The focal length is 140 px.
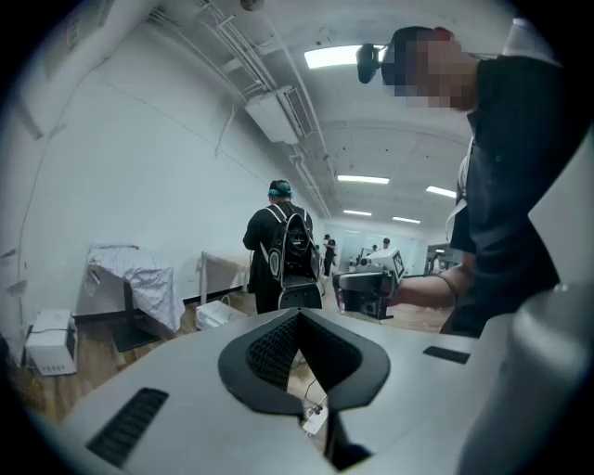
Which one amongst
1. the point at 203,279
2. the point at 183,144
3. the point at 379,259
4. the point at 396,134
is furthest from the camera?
the point at 396,134

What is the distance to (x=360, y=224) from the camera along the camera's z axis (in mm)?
6145

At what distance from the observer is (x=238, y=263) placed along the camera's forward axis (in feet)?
4.754

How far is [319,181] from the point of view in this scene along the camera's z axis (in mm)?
4946

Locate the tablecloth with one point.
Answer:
(133, 279)

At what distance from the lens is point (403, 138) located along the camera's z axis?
2.236 metres

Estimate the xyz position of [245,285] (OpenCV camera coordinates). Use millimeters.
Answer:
(-968, 880, 2460)

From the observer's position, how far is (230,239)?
2151mm

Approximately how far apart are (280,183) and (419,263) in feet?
23.984

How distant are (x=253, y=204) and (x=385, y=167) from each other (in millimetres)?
3782

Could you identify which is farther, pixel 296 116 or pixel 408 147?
pixel 408 147

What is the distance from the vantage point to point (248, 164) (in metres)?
2.205

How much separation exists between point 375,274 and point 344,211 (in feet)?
20.913

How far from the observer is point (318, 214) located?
6.152m

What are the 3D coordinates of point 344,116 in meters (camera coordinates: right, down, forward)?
(0.863, -2.224, 2.000)

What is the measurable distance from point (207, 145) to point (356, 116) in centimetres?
248.6

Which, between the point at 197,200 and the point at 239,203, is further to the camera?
the point at 239,203

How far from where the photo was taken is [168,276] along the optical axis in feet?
2.670
